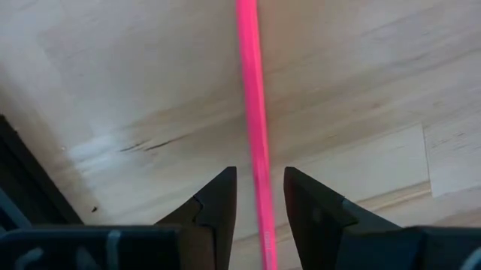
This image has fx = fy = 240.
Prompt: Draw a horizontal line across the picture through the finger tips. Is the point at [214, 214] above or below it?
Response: below

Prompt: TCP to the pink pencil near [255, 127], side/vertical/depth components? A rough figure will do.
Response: left: 0 centimeters, up: 2 centimeters, forward: 1 centimeter

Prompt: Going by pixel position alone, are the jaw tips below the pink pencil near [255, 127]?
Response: yes

